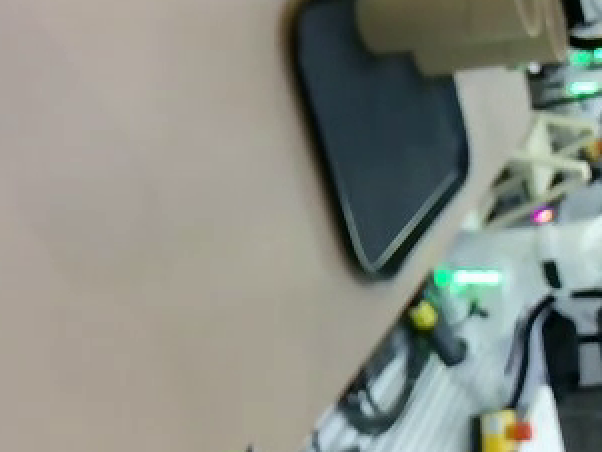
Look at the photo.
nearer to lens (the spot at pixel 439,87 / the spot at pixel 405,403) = spot at pixel 439,87
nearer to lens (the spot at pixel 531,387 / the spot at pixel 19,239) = spot at pixel 19,239
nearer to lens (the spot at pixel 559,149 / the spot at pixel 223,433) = spot at pixel 223,433
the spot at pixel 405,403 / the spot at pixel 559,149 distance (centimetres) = 159
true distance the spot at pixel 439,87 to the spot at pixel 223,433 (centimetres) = 52
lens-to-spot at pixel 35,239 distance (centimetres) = 35
